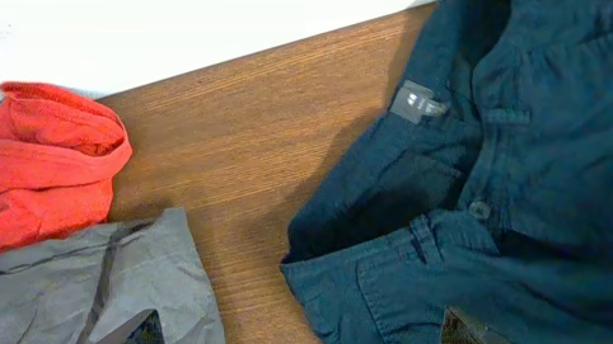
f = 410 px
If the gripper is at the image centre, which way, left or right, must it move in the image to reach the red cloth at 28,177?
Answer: Left.
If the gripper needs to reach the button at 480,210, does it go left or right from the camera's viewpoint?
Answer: Right.
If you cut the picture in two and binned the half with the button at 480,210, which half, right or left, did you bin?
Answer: Right.
